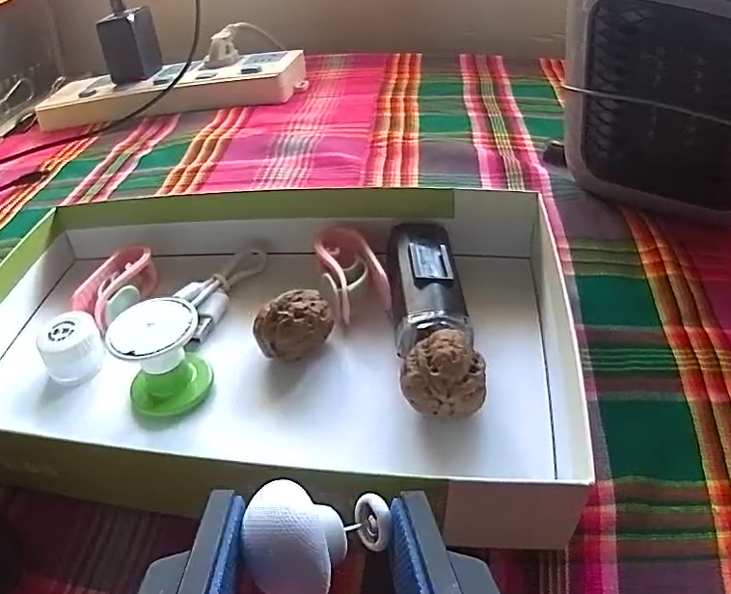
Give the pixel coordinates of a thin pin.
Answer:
(366, 526)

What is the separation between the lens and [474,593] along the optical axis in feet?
0.276

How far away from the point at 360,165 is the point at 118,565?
0.861ft

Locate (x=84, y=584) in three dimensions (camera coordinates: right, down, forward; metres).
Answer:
(-0.087, 0.089, 0.154)

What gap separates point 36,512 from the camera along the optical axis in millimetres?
176

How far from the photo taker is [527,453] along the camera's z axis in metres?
0.182

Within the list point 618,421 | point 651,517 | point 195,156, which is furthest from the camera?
point 195,156

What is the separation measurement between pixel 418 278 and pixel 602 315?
0.083 meters

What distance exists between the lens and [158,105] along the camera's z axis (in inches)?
18.56

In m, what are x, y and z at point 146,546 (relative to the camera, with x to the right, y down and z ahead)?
(-0.069, 0.078, 0.166)

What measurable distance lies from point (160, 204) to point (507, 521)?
0.212 m

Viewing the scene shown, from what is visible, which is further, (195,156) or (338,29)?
(338,29)

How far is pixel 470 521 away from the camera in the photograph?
0.149m

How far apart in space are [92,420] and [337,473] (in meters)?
0.116

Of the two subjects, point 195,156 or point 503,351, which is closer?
point 503,351

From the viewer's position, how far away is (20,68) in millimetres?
580

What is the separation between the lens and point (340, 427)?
19.8cm

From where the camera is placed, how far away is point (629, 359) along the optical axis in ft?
0.706
